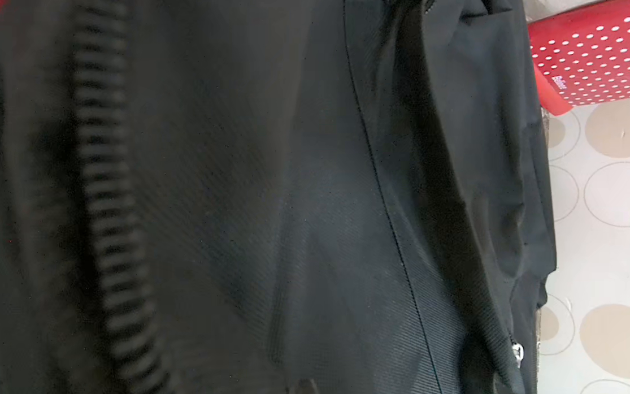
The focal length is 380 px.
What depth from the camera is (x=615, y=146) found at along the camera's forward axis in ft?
2.348

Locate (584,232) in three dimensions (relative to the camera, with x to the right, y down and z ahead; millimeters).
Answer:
(473, 56, 726)

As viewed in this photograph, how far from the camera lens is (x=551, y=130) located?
789mm

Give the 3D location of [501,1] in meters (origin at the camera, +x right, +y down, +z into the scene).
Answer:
(0.136, -0.136, 0.290)

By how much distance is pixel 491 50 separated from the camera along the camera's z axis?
29.4 centimetres

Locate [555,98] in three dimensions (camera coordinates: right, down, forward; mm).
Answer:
(374, -147, 633)

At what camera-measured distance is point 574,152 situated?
2.476ft

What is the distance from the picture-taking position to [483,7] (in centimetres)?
28.6

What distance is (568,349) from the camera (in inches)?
28.20

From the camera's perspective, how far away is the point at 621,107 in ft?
2.355

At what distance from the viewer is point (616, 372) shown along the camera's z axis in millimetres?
669

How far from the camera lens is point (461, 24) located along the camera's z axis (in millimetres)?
269
